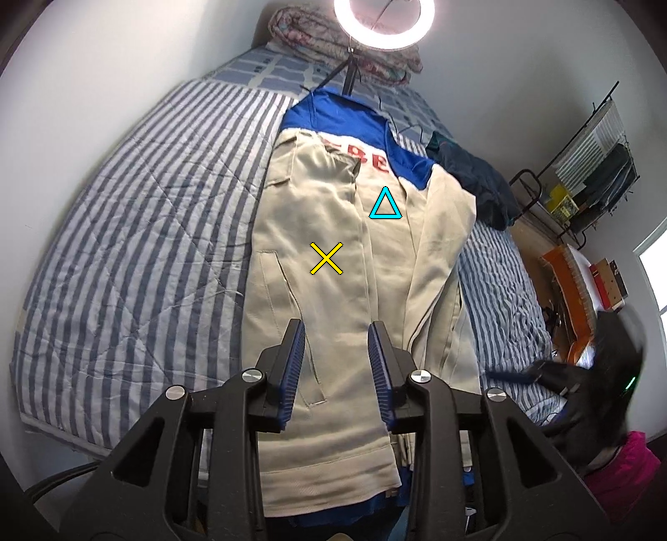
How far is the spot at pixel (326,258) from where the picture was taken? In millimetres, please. 302 millimetres
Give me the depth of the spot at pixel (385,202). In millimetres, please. 424 millimetres
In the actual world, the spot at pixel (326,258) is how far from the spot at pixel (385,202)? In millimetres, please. 186 millimetres
